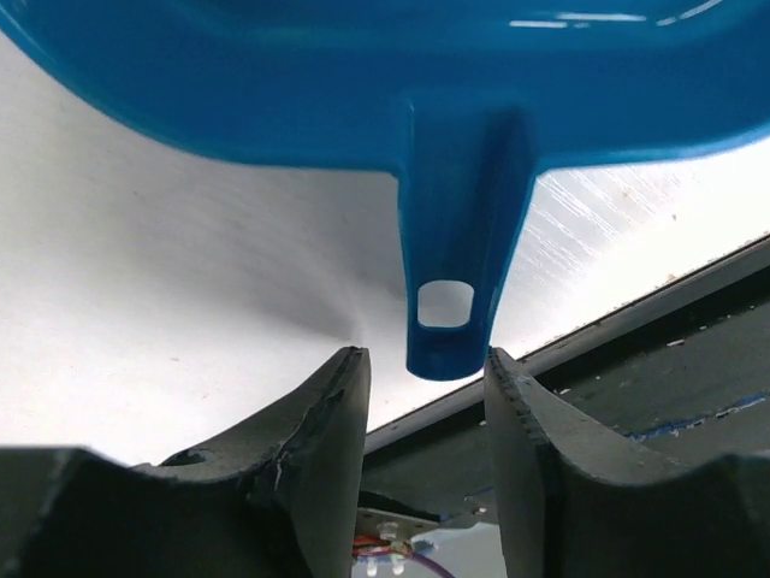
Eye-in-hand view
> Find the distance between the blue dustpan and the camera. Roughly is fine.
0.09 meters
